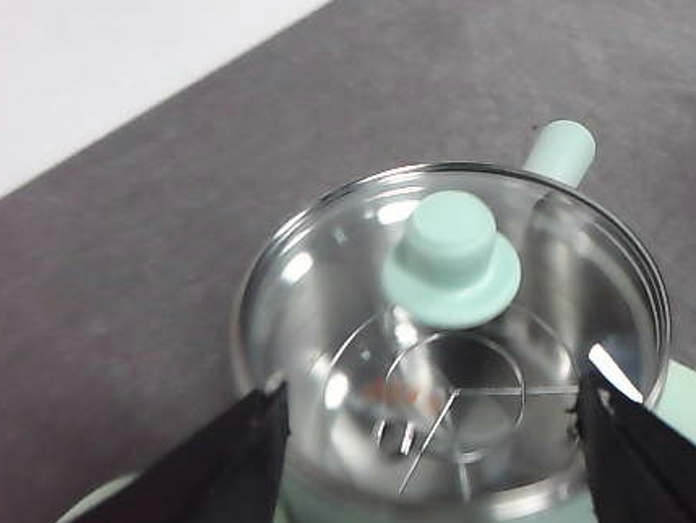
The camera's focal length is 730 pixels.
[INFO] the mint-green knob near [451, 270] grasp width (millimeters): 43
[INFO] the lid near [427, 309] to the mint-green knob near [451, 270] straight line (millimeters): 17
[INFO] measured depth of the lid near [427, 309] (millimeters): 252
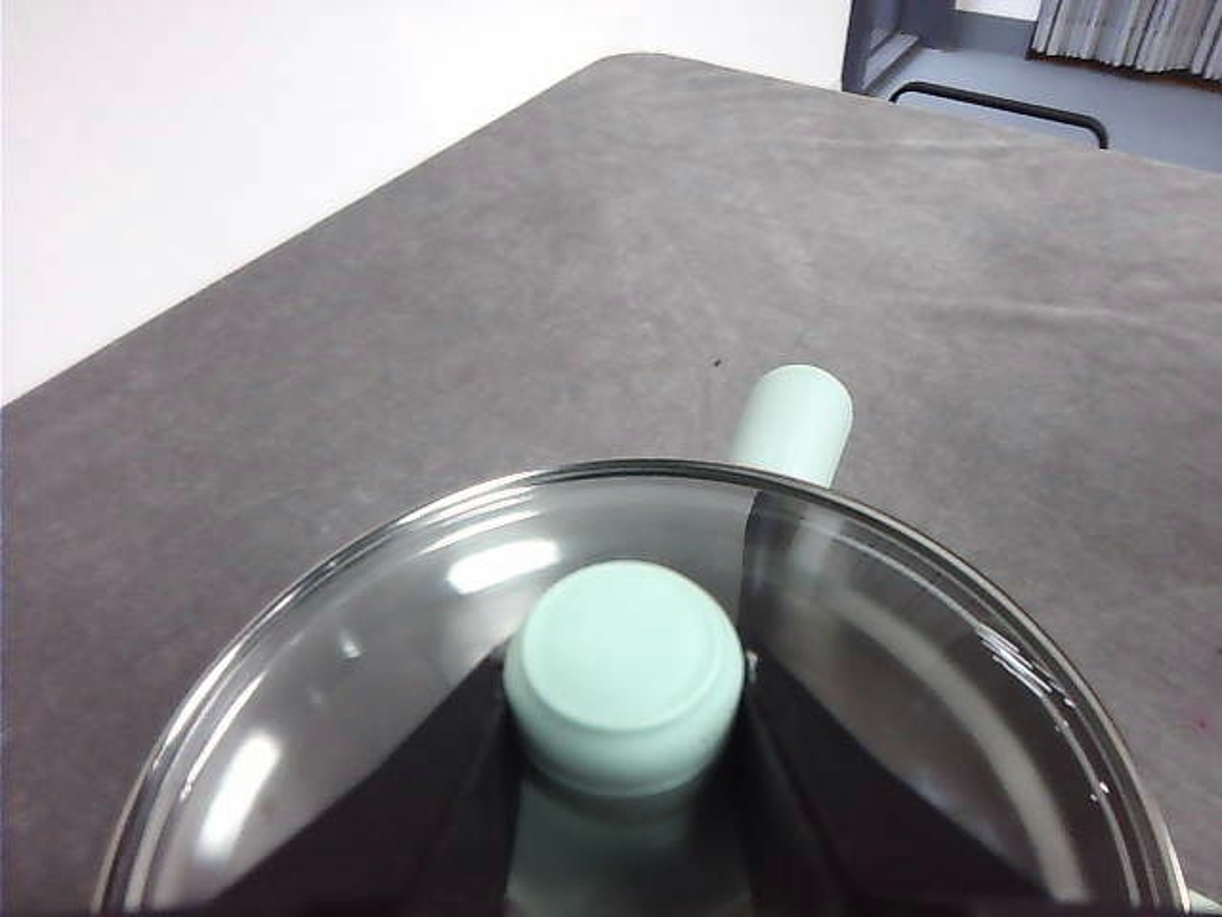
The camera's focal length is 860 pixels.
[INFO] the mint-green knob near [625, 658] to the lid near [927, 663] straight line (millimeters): 87
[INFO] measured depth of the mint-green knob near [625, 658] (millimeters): 108
